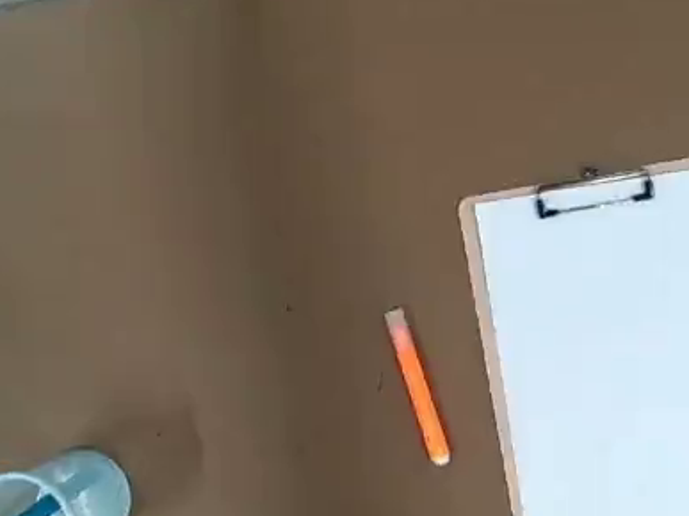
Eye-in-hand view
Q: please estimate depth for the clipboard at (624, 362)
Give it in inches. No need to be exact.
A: 21
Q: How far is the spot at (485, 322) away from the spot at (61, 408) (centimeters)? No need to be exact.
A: 37
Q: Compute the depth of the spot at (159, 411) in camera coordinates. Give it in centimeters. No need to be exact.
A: 59
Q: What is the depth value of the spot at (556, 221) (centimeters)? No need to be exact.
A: 56
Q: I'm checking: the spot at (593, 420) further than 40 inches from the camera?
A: no
